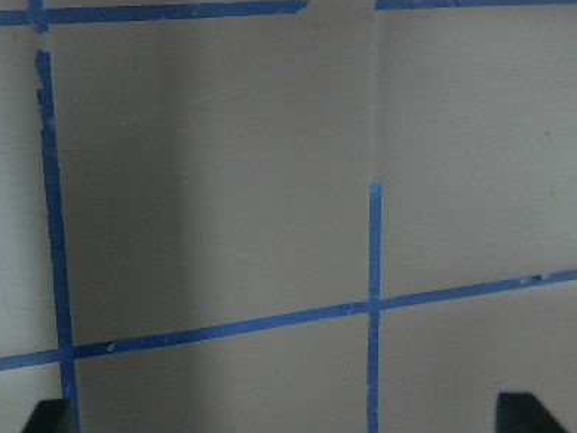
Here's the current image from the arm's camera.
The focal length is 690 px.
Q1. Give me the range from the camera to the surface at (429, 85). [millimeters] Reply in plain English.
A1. Depth: 532 mm.

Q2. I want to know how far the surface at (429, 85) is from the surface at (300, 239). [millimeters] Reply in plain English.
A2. Looks like 154 mm.

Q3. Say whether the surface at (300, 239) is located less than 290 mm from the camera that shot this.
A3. No

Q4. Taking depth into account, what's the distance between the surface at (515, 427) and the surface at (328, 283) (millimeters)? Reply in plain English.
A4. Best guess: 406 mm.

